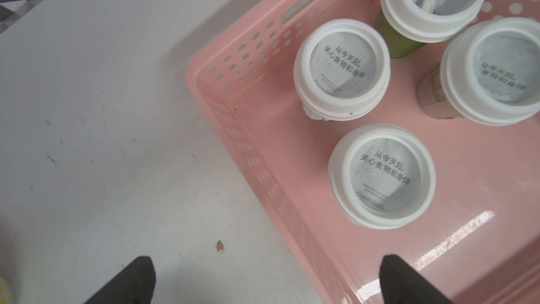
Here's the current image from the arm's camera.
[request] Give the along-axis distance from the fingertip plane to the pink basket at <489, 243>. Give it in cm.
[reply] Approx. 8.5 centimeters.
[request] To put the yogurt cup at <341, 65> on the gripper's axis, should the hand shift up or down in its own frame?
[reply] Up.
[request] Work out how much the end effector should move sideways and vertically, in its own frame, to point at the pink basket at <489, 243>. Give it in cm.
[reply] Right: 22.2 centimeters, then down: 10.3 centimeters.
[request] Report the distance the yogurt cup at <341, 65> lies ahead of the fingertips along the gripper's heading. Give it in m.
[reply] Approx. 0.119 meters.
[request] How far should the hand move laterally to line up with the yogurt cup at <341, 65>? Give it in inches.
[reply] Right: 2.8 inches.
